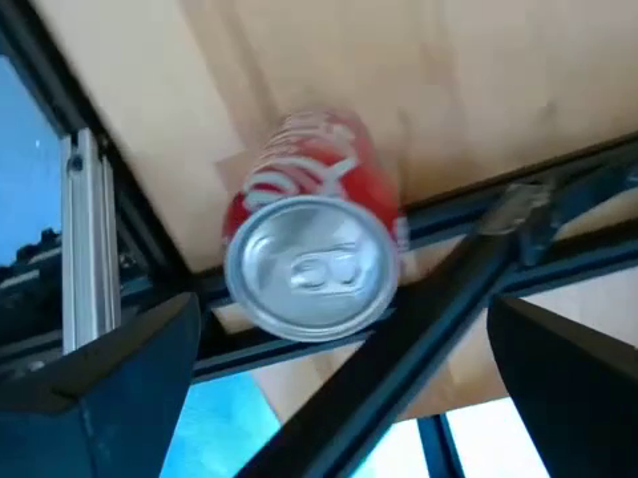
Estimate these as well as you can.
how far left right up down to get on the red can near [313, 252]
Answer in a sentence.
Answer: Shift it 0.01 m left and 0.00 m up.
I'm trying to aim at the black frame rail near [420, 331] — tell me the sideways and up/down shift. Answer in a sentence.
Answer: The move is 0.03 m right and 0.03 m down.
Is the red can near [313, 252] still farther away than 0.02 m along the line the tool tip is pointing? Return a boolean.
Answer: True
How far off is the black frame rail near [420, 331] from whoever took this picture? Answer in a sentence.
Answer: The camera is 0.16 m from the black frame rail near [420, 331].
